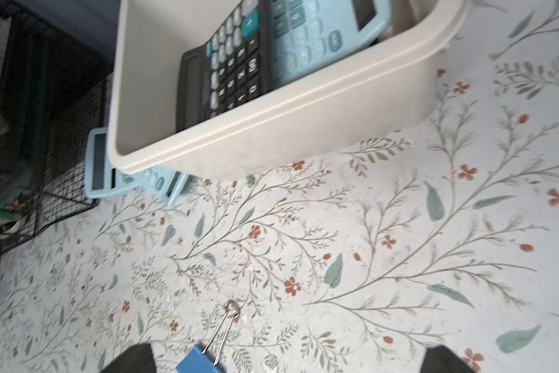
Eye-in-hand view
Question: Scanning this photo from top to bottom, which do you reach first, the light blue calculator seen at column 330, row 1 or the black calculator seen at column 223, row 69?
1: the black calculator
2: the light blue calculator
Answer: 2

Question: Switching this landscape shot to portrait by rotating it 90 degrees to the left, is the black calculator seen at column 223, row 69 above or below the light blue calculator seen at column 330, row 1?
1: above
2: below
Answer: 2

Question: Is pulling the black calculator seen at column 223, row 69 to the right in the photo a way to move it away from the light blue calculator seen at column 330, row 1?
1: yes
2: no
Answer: 2

